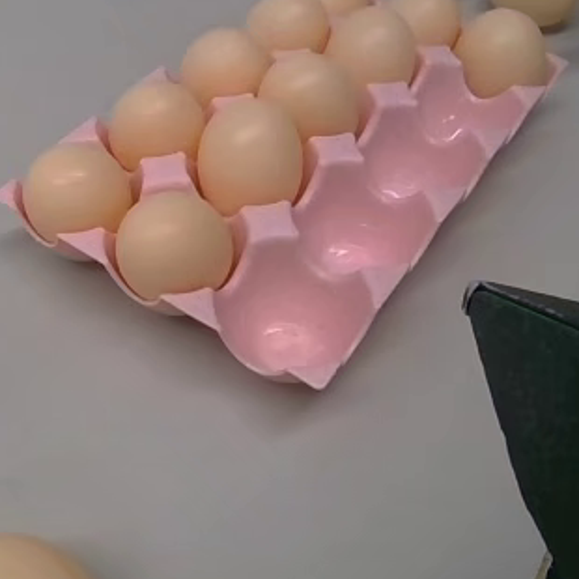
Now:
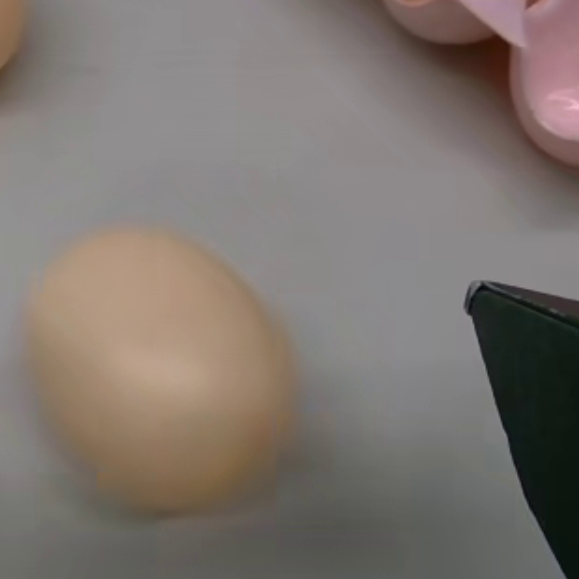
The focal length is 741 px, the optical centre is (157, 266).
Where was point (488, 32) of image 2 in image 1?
[196, 319]
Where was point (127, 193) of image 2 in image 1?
out of view
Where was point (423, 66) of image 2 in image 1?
[174, 333]
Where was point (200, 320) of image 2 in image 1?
out of view
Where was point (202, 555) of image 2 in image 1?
out of view
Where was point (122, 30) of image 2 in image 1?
out of view
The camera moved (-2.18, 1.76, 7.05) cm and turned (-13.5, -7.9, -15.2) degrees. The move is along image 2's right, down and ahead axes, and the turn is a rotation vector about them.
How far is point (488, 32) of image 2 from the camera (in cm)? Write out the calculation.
In image 1: (196, 319)
Lens distortion: small
With the camera's turn undone = (196, 319) rotated by (13.5, 7.9, 15.2) degrees = (308, 167)
Shift in x = 308 - 488 = -180 px
Pixels from centre = 308 - 157 = 151 px
Depth = (focal length * move right - pixels from centre * move ahead) / shift = (741 * (-2.18) - 151 * 7.05) / (-180) = (-1615.38 - 1064.55) / (-180) = -2679.93 / (-180) = 14.9 cm
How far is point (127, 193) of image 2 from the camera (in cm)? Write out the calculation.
In image 1: out of view, so can't triangulate
Depth by eye ~ 15.1 cm
